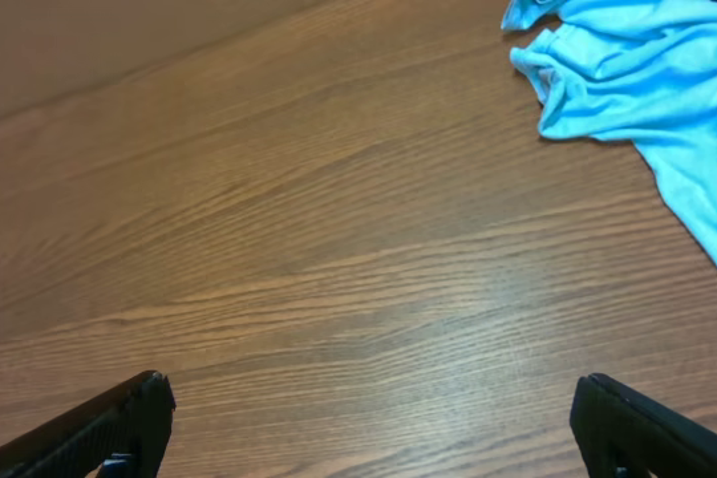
the pale blue cloth near 651,68 distance from fingertips:
402 mm.
